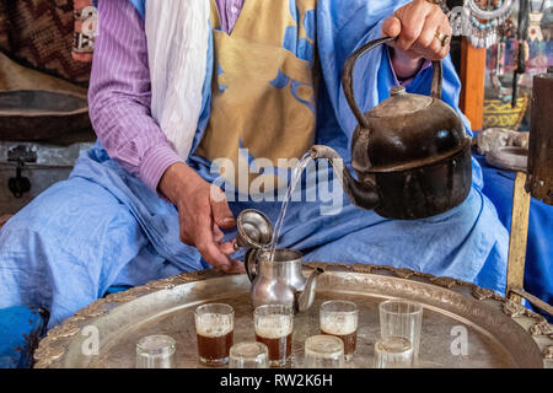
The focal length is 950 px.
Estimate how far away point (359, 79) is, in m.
1.70
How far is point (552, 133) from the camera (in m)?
1.34
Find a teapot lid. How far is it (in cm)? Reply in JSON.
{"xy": [400, 103], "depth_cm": 135.8}
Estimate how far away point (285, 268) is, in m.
1.45
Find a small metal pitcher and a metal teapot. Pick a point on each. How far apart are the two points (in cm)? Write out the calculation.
Small metal pitcher: at (275, 270), depth ≈ 144.3 cm
Metal teapot: at (404, 151), depth ≈ 132.7 cm
Offset in the image plane ≈ 25.0 cm
Depth offset = 144.3 - 132.7 = 11.6 cm
Total distance = √(offset in the image plane² + depth offset²) = √(25.0² + 11.6²) = 27.6 cm
